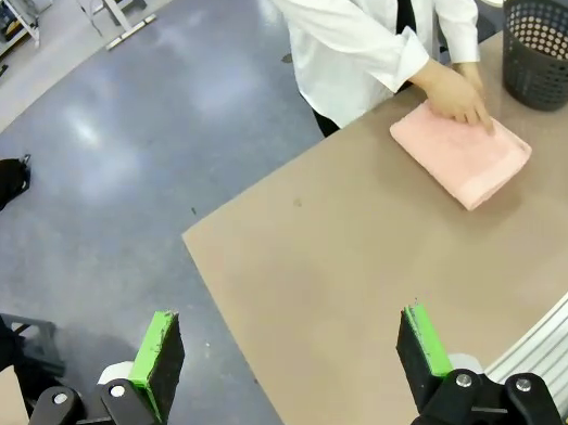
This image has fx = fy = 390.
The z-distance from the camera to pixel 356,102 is 3.0 ft.
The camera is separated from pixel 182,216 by 6.4 ft.
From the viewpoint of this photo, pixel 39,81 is 9.9 ft away.
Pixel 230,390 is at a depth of 5.1 ft.
